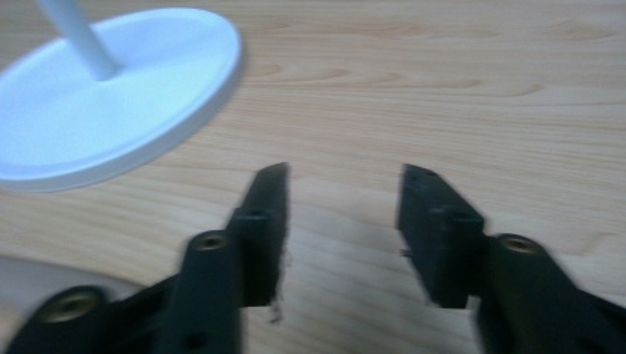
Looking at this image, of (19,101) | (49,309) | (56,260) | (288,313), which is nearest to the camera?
(49,309)

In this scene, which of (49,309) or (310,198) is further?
(310,198)

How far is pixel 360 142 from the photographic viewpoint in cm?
18.2

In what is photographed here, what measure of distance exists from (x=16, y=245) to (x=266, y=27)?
0.235m

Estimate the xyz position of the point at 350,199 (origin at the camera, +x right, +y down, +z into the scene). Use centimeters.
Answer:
(1.9, 1.2, 15.9)

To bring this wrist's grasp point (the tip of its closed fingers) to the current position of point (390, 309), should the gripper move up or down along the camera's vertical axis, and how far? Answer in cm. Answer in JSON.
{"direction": "down", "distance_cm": 4.5}

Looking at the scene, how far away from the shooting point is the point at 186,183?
180 millimetres

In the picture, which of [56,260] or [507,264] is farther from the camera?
[56,260]

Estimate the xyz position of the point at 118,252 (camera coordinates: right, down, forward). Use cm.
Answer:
(-9.6, 3.8, 15.8)

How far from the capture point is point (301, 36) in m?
0.265

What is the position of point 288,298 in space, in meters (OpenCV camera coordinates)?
(-0.010, 0.051, 0.133)

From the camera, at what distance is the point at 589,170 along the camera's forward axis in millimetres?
152

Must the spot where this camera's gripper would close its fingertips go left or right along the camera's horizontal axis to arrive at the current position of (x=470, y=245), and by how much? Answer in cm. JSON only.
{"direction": "right", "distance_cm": 2.7}

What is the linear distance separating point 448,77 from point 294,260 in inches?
6.06

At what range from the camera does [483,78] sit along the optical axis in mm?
202

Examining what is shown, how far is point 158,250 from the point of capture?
0.156m

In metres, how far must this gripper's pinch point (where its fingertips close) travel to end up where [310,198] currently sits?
0.052

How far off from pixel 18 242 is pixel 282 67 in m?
0.192

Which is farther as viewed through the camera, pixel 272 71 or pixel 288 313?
pixel 272 71

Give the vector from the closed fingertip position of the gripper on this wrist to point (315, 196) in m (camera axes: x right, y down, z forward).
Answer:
(-0.007, 0.004, 0.050)

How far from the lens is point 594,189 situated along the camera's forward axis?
14.5cm

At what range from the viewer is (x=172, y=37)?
27.3 centimetres

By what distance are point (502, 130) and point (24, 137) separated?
0.298 m

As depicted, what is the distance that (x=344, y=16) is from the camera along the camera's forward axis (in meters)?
0.276

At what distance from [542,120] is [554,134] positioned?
12 mm

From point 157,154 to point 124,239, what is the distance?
56mm

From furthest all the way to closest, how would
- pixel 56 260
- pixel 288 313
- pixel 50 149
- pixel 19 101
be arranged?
pixel 19 101
pixel 50 149
pixel 56 260
pixel 288 313
